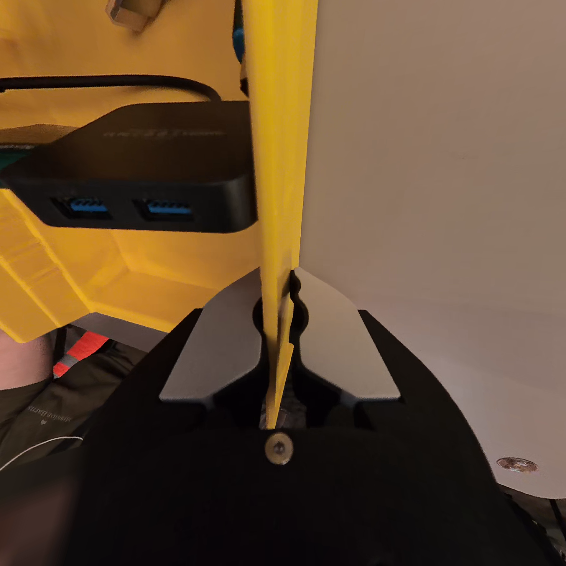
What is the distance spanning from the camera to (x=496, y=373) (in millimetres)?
195

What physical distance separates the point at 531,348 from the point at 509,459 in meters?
0.192

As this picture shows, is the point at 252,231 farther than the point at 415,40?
Yes

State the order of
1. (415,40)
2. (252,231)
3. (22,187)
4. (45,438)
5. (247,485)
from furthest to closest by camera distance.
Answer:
(45,438), (252,231), (415,40), (22,187), (247,485)

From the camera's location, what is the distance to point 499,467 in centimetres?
28.2

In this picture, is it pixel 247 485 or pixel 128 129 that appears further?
pixel 128 129

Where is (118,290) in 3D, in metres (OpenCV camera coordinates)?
(-0.150, 0.007, 0.217)

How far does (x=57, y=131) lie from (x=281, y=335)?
0.457ft

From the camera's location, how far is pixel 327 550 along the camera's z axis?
0.038m

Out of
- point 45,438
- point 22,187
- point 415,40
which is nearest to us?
point 22,187

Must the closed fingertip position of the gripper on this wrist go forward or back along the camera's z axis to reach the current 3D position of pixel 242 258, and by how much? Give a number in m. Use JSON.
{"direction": "forward", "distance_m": 0.041}

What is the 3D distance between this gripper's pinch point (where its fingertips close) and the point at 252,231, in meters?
0.044

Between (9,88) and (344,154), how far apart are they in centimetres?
18.5

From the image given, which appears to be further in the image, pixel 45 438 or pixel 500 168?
pixel 45 438

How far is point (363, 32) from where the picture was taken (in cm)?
10.0

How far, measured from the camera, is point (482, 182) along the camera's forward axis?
0.120 m

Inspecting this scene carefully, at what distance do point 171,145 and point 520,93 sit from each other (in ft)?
0.459

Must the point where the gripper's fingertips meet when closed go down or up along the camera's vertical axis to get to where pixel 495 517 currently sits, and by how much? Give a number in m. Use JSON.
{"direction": "down", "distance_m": 0.050}

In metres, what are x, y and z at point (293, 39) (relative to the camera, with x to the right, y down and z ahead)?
(0.003, -0.068, 0.066)

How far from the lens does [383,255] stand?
0.161 meters

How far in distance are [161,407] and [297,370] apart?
38 mm

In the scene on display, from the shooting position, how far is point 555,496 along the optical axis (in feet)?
0.932

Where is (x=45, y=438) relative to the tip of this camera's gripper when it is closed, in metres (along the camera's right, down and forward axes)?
(-0.378, 0.255, 0.234)

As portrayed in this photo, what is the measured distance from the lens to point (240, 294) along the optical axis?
104mm

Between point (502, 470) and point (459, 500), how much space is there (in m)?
0.382

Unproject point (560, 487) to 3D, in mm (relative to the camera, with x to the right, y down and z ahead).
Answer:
(316, 232, 270)

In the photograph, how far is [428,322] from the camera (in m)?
0.184
